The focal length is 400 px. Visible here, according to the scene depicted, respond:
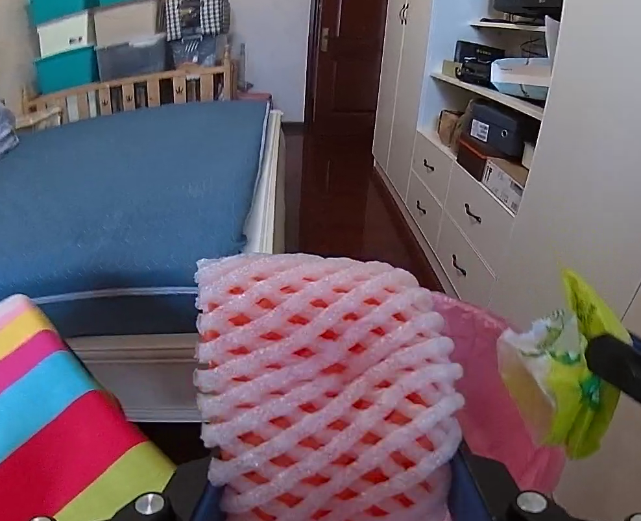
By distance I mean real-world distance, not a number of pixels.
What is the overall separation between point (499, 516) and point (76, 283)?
0.760 m

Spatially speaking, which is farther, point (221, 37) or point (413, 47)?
point (221, 37)

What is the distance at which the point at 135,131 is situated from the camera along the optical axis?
1454mm

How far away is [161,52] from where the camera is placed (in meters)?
2.578

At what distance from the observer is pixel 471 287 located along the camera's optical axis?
4.235 feet

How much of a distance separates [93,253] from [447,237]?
48.76 inches

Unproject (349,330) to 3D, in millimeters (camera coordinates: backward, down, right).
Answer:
(-101, 18, 7)

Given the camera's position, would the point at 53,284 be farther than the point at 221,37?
No

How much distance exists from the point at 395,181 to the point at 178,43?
1952mm

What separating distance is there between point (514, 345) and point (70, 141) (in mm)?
1822

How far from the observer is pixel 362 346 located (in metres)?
0.100

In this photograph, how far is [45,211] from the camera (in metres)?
0.828

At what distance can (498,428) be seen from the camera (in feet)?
0.934

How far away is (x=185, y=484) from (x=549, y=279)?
0.976 m

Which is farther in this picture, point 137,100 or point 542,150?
point 137,100

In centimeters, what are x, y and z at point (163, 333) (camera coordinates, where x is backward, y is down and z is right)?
(-72.6, 13.2, -30.6)

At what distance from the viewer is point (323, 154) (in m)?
3.271

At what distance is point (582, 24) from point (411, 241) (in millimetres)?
1387

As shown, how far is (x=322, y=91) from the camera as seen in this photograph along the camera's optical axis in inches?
137.40

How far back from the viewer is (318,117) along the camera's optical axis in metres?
3.621

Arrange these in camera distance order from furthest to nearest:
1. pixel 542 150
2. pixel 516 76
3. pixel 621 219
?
1. pixel 516 76
2. pixel 542 150
3. pixel 621 219

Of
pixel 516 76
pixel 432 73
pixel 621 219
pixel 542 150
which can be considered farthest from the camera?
pixel 432 73

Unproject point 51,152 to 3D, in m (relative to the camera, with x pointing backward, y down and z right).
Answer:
(-1.310, -0.480, -1.075)
